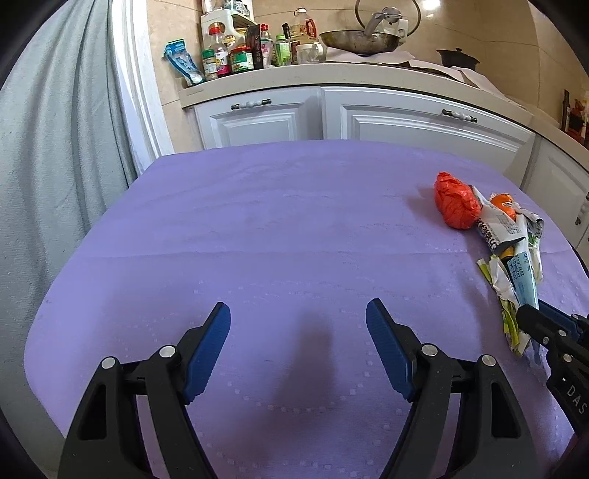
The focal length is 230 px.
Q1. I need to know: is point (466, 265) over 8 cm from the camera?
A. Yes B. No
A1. A. Yes

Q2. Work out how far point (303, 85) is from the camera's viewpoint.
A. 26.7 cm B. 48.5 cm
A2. B. 48.5 cm

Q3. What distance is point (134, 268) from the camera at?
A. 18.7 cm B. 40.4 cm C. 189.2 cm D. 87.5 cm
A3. A. 18.7 cm

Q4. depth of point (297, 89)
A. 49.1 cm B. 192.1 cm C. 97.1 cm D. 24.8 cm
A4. A. 49.1 cm

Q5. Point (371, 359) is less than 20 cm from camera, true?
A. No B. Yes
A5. B. Yes

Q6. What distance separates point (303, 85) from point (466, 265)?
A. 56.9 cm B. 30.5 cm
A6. A. 56.9 cm

